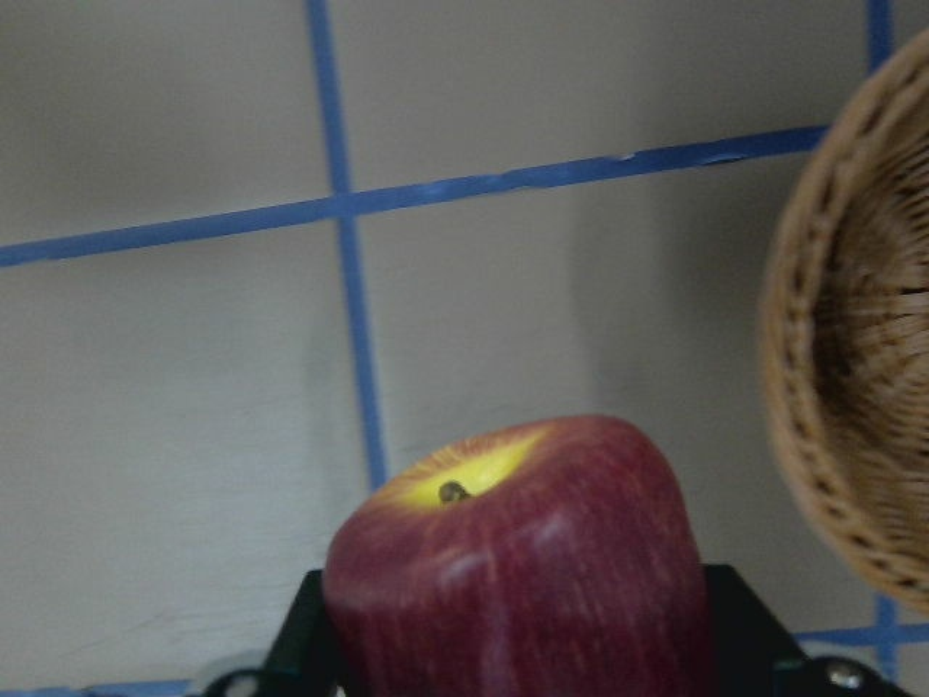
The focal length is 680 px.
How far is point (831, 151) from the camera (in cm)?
22.8
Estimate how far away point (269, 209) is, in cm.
31.1
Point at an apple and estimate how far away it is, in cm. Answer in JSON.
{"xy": [524, 565], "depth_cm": 10.3}
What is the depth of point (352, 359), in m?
0.321
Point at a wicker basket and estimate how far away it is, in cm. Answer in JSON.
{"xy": [846, 283], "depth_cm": 29.0}
